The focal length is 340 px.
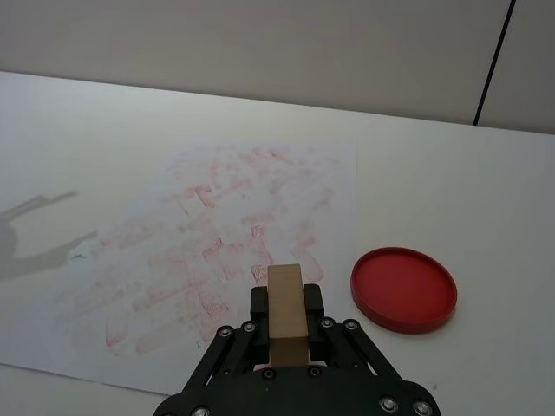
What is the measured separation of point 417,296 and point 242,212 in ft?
0.490

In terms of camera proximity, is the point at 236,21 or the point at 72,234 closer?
the point at 72,234

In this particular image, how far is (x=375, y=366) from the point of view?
120 millimetres

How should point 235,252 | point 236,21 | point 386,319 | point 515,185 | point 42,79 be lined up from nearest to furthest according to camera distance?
point 386,319 → point 235,252 → point 515,185 → point 236,21 → point 42,79

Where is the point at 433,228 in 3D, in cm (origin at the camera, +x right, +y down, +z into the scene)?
(12.0, 1.6, 26.5)

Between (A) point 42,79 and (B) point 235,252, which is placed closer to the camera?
(B) point 235,252

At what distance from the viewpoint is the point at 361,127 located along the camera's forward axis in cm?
40.8

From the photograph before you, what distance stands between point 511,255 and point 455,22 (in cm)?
26.5

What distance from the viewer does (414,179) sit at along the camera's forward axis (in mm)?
318

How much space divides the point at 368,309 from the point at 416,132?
0.268 meters

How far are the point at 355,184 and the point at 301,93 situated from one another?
213 millimetres

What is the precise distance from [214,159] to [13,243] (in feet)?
0.613

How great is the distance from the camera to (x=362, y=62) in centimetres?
42.0

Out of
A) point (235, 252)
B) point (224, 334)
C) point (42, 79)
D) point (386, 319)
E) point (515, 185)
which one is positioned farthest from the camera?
point (42, 79)

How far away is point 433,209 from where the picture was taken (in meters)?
0.283

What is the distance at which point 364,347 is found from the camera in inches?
5.11

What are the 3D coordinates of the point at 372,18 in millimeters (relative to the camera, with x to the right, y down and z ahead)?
(107, -218, 389)

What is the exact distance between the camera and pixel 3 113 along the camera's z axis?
1.556 feet

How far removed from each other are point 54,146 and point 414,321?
418 mm

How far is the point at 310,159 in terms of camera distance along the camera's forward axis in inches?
13.85

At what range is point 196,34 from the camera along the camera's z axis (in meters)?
0.481

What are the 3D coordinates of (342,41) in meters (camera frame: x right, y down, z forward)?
(0.077, -0.205, 0.415)

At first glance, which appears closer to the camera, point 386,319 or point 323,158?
point 386,319
